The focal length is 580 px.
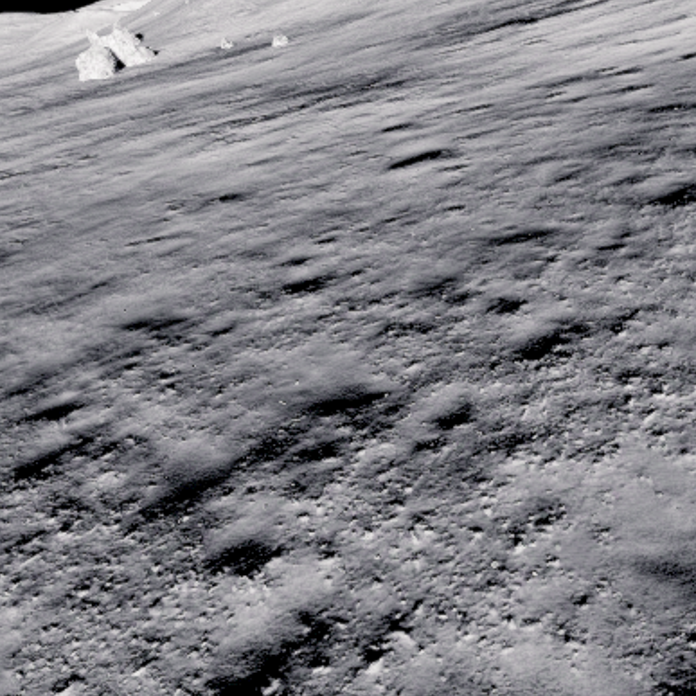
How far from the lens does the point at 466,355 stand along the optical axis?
6.44 metres

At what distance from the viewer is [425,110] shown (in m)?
16.1

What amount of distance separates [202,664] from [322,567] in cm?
105

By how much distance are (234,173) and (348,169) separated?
3.75 m

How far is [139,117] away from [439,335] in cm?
2517

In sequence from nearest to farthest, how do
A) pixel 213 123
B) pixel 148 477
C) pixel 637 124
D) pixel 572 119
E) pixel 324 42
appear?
1. pixel 148 477
2. pixel 637 124
3. pixel 572 119
4. pixel 213 123
5. pixel 324 42

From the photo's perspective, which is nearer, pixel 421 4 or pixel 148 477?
pixel 148 477

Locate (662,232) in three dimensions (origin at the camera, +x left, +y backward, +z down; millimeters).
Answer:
(-4331, -7426, -1584)

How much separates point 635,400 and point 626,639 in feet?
7.46

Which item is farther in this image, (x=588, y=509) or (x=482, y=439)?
(x=482, y=439)

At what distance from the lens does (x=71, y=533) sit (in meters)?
5.91

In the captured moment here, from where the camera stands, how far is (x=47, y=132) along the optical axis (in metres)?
30.1

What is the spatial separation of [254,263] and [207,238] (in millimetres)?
2237

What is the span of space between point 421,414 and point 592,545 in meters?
2.14

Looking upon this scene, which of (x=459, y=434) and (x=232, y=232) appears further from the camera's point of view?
(x=232, y=232)

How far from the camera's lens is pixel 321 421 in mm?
6209

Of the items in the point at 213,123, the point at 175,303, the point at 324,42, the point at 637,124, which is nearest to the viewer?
the point at 175,303

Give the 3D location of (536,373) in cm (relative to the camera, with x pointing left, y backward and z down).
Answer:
(-199, -586, 26)

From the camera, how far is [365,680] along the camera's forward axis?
12.8 feet

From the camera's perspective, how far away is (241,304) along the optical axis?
904cm

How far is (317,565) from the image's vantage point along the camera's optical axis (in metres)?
4.76

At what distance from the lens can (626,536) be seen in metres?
4.13

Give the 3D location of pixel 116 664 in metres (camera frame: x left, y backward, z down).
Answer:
(1.69, -4.59, 2.33)
